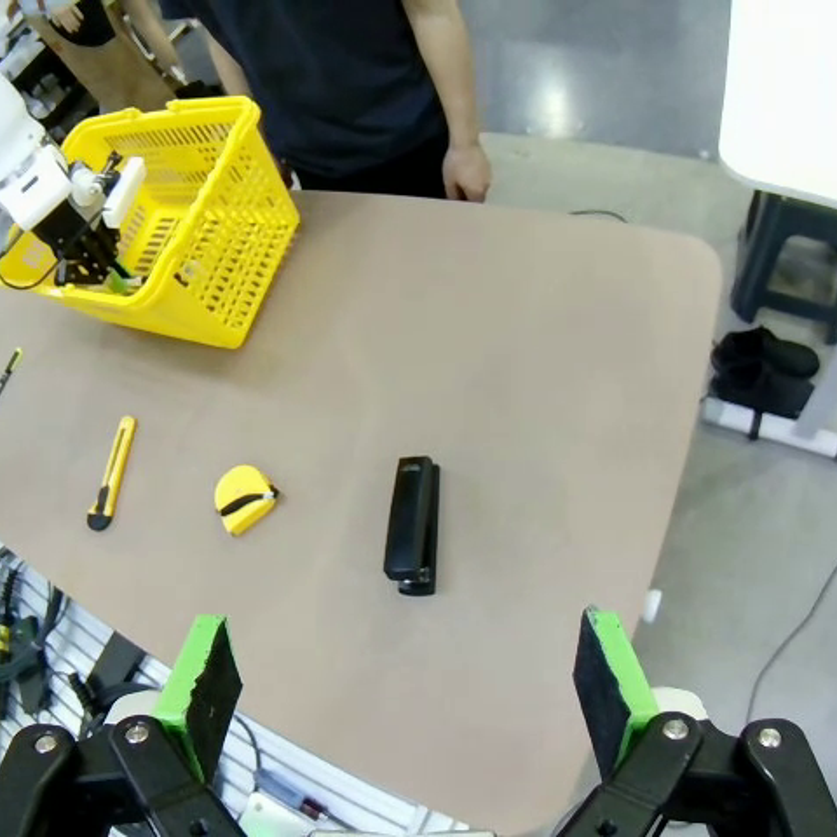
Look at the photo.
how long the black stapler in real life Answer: 12.0 centimeters
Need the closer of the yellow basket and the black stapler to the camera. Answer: The black stapler
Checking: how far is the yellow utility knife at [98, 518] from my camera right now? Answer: 68.4 centimeters
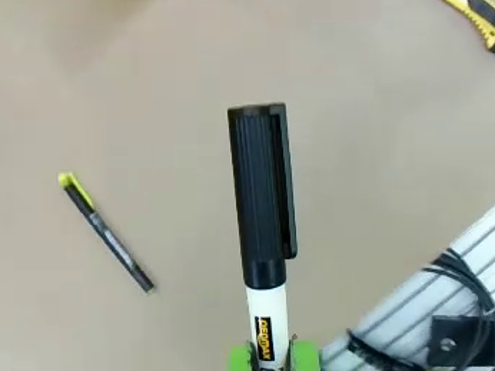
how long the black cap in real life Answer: 4.7 centimeters
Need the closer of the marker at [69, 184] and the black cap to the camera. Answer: The black cap
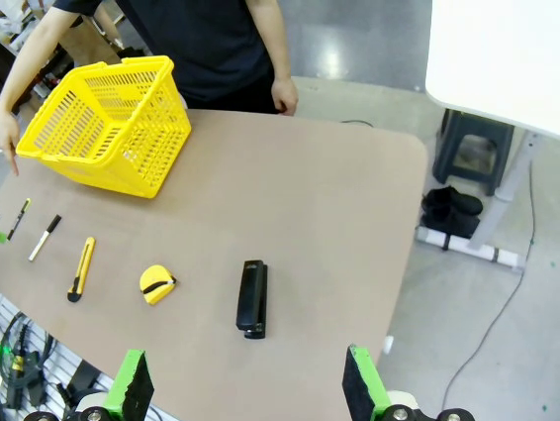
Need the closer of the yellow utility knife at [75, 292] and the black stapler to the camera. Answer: The black stapler
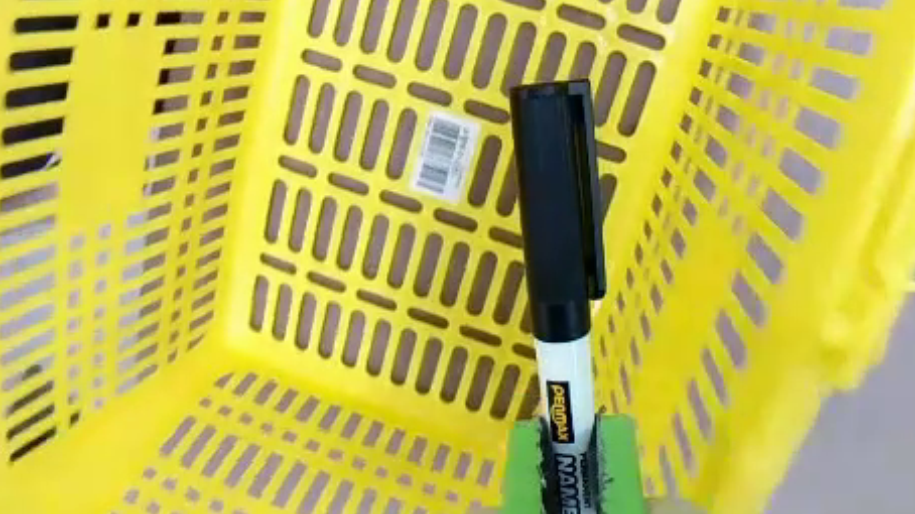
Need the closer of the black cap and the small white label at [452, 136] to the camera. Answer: The black cap
